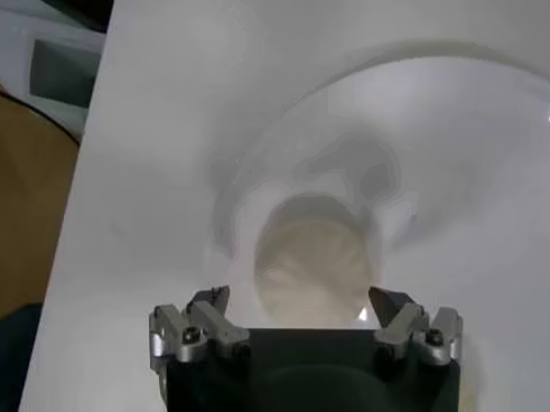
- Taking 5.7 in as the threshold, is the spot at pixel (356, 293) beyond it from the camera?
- yes
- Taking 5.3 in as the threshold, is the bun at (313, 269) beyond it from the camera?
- yes
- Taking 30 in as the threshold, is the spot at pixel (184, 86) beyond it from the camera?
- no
